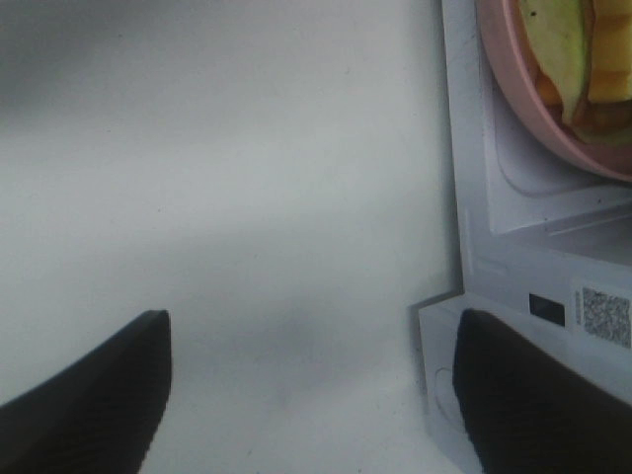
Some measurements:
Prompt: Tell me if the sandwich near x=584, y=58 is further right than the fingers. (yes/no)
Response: yes

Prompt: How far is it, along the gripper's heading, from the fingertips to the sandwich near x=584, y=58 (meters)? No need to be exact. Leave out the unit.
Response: 0.16

